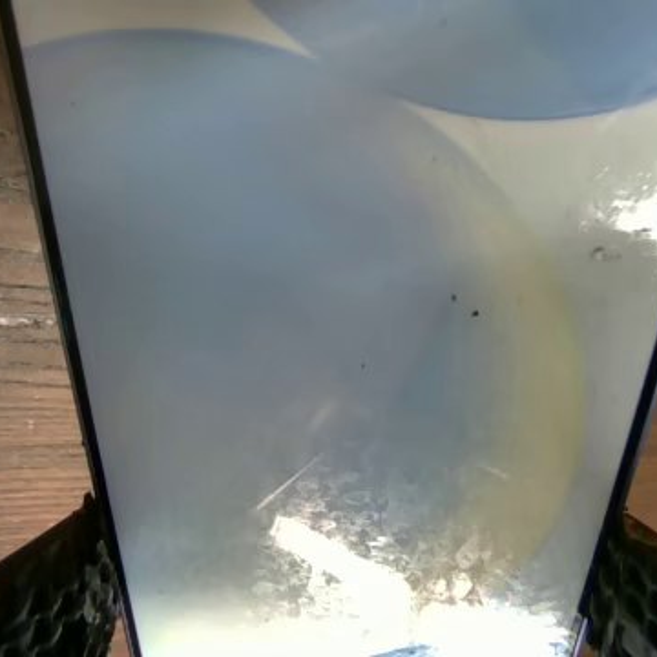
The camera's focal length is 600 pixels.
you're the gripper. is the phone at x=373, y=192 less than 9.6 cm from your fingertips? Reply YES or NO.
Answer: YES
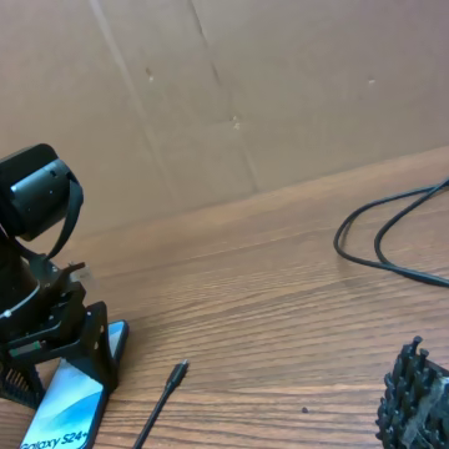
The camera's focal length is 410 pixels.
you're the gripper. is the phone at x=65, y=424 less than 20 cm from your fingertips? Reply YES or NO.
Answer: NO
